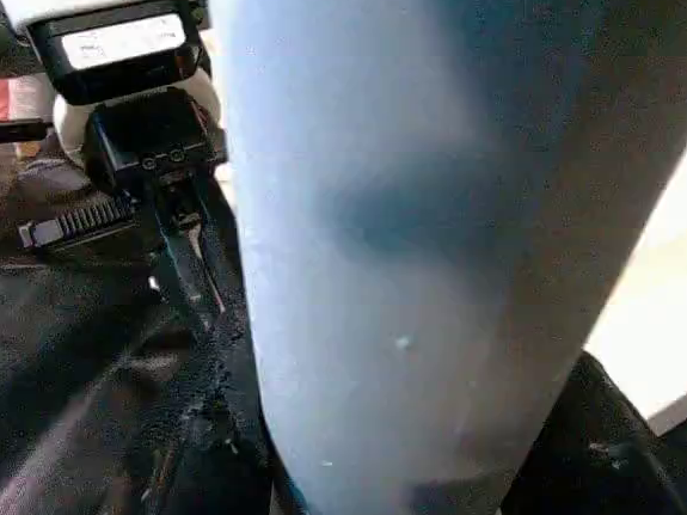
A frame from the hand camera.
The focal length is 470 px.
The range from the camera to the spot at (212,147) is 19cm.
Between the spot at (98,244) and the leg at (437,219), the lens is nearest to the leg at (437,219).
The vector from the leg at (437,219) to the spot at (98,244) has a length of 21cm.
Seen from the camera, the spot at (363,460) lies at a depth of 6cm.
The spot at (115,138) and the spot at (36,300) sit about 8cm from each other.
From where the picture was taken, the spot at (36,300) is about 19cm away.
